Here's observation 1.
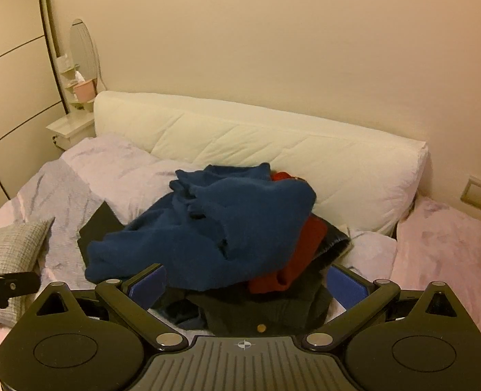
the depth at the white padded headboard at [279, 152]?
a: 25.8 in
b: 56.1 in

a

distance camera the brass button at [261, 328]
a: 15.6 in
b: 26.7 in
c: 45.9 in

a

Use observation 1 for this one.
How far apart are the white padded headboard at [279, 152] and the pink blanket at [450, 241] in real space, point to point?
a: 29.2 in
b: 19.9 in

b

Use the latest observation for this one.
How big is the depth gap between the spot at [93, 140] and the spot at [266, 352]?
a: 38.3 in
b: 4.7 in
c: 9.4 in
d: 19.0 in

a

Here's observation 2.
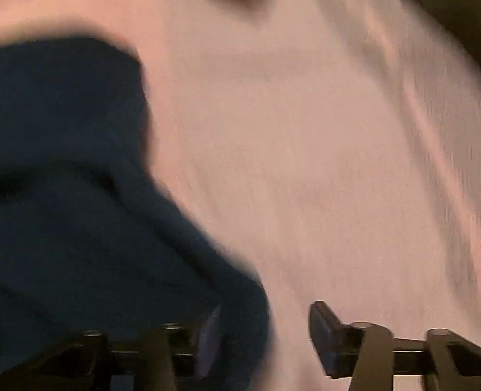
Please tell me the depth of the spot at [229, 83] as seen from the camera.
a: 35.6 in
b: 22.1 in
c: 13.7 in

c

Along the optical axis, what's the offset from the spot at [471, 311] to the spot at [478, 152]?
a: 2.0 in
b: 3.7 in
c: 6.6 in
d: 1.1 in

b

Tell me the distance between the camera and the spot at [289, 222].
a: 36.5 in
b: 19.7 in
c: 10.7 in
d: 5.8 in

c

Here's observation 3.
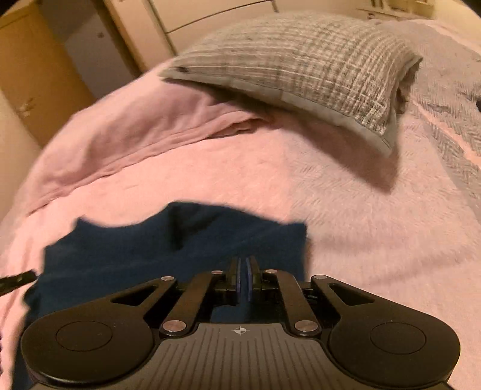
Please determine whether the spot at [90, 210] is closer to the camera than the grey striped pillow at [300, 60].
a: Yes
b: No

b

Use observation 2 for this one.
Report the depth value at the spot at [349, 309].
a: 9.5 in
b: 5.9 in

a

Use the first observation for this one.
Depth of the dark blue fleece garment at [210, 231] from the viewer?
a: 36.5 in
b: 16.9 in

b

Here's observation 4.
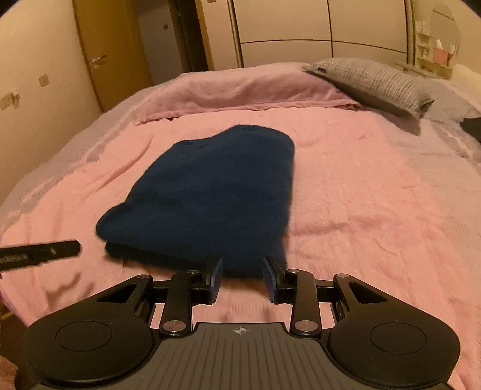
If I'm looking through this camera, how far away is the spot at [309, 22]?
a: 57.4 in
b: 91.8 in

a

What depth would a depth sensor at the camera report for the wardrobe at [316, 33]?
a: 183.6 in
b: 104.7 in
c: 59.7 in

c

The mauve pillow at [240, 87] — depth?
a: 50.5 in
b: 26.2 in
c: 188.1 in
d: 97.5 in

b

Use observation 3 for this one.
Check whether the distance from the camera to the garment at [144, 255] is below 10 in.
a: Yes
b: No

a

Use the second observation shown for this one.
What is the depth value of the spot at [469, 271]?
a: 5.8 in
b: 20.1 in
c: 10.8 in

c

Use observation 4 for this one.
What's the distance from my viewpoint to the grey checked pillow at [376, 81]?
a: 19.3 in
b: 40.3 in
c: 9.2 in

a

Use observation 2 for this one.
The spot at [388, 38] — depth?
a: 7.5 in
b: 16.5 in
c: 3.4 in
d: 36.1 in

b

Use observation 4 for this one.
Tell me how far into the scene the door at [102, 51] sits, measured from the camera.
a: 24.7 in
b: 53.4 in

b

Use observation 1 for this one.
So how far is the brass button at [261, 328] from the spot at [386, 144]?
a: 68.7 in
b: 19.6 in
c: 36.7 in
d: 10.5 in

b

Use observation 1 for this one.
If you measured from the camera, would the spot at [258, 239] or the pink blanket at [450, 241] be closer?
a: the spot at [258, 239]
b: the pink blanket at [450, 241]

a

